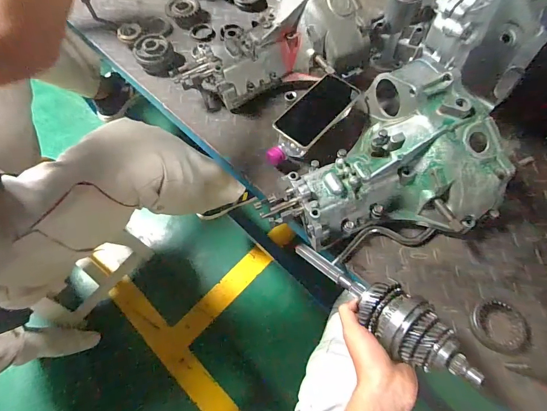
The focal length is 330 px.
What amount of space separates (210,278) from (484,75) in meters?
1.009

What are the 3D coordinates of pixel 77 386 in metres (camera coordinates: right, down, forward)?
(-0.624, 0.577, 1.074)

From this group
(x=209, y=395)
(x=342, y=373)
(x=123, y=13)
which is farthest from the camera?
(x=209, y=395)

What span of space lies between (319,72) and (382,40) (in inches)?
5.72

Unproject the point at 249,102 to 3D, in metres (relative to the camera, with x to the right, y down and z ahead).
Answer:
(-0.048, -0.210, 0.676)

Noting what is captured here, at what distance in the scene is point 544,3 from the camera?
16.32 inches

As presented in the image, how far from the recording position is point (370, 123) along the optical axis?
0.622m

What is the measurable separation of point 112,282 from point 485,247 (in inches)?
43.58

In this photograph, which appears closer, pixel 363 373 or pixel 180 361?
pixel 363 373

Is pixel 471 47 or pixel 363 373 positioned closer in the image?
pixel 363 373

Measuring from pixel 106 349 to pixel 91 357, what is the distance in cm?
4.6

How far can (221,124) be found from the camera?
2.150 ft

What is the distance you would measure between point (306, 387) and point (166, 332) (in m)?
0.831

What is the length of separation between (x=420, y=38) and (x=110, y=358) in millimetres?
1260

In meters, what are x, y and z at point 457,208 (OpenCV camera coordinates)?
(0.285, 0.004, 0.506)

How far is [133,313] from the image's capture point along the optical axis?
115.7cm

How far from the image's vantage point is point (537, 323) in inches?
19.10

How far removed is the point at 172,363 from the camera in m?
1.136

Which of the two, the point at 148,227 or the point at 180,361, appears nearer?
the point at 180,361

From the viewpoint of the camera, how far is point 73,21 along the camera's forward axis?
2.424ft

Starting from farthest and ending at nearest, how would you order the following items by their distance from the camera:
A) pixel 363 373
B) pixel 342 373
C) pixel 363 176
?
pixel 363 176 > pixel 342 373 > pixel 363 373

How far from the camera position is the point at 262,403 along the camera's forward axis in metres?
1.080

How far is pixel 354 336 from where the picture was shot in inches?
15.77
